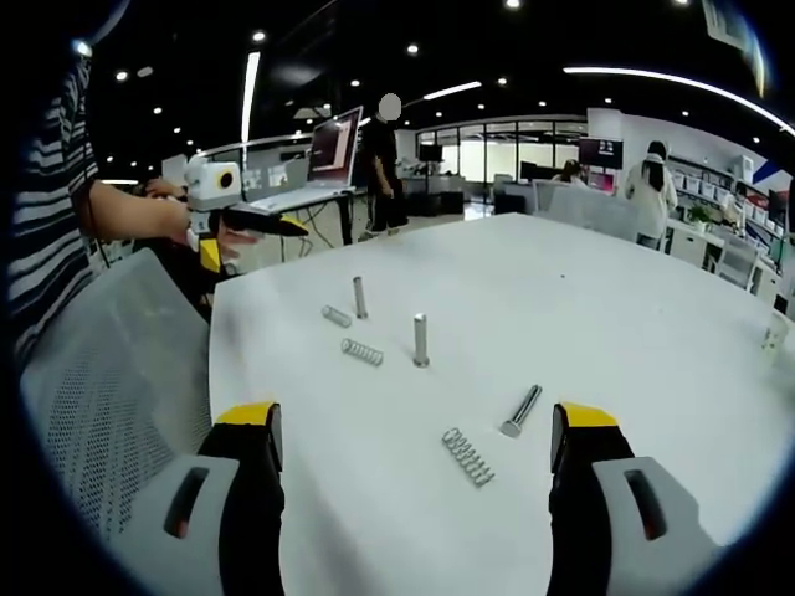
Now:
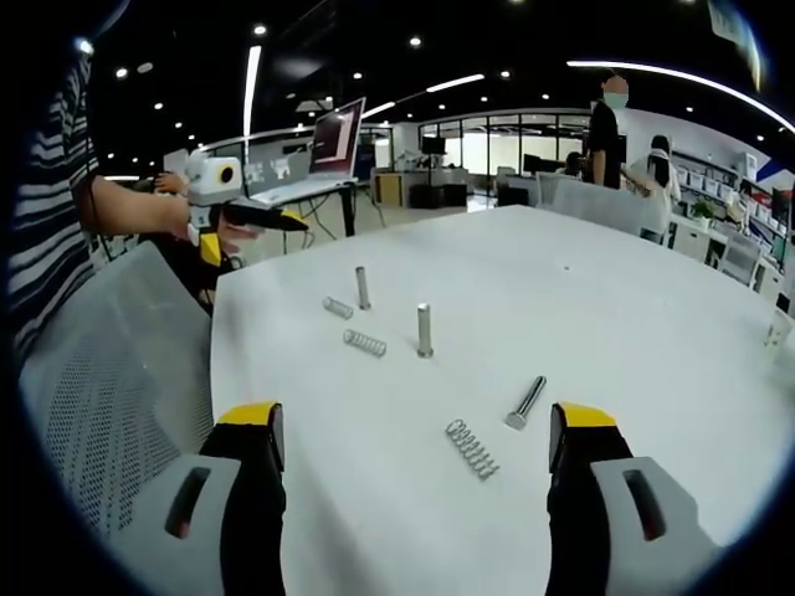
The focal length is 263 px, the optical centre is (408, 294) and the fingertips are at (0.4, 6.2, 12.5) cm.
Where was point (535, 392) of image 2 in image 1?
[531, 400]
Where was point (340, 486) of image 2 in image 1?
[339, 492]
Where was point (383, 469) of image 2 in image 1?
[381, 477]
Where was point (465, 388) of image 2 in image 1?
[461, 397]
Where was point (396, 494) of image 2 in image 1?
[394, 501]
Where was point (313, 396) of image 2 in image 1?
[312, 404]
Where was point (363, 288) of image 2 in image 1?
[360, 298]
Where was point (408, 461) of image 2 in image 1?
[405, 469]
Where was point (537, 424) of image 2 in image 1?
[532, 431]
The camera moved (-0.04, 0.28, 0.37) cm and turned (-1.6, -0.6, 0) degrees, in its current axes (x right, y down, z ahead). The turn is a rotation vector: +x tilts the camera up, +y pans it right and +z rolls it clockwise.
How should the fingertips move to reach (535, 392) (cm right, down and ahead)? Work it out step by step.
In image 1: (531, 400)
Lens distortion: too large to triangulate
Depth ≈ 20.1 cm
Right of the camera ≈ 11.2 cm
Down from the camera ≈ 8.6 cm
Offset = (right, down, depth) − fingertips = (11.2, 8.6, 20.1) − (0.4, 6.2, 12.5) = (10.8, 2.4, 7.6) cm
Between the fingers? no
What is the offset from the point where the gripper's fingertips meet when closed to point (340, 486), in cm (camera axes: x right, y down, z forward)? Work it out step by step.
In image 1: (339, 492)
Lens distortion: too large to triangulate
Depth ≈ 14.2 cm
Right of the camera ≈ -4.7 cm
Down from the camera ≈ 13.3 cm
Offset = (right, down, depth) − fingertips = (-4.7, 13.3, 14.2) − (0.4, 6.2, 12.5) = (-5.1, 7.1, 1.7) cm
Between the fingers? no
